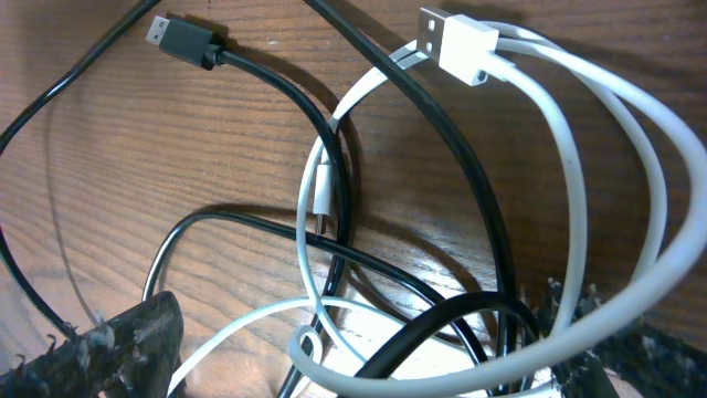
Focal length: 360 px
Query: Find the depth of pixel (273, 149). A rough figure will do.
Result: Around 14 cm.
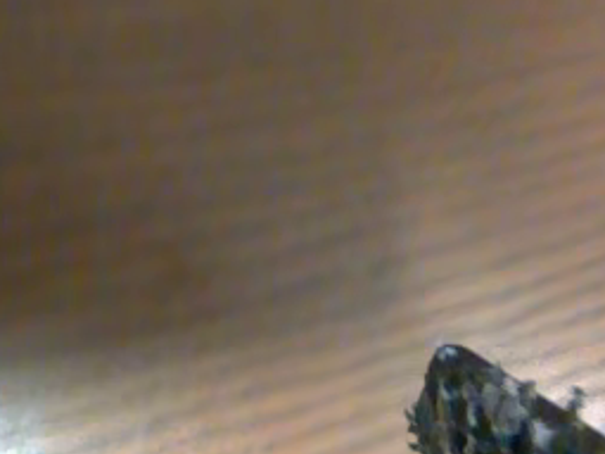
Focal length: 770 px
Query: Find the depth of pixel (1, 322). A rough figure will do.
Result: Around 10 cm.
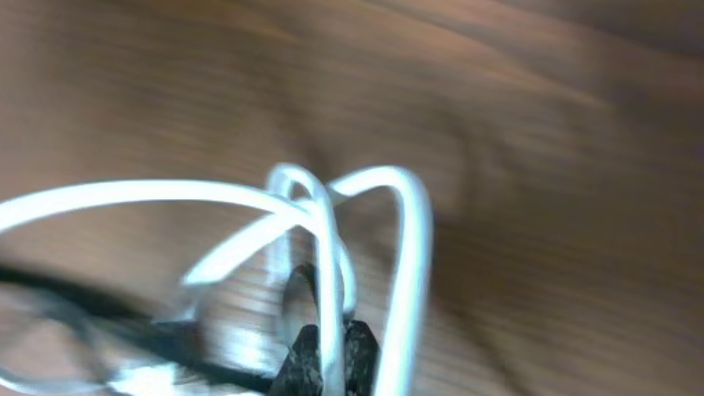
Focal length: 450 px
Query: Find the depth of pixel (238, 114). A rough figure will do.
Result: Around 17 cm.
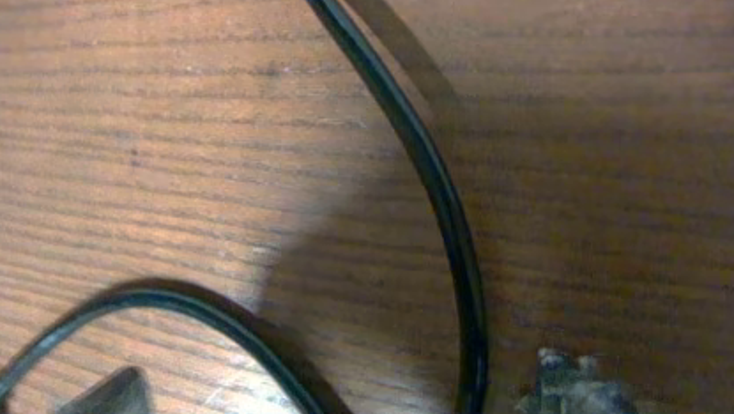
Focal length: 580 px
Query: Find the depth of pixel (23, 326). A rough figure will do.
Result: Around 14 cm.
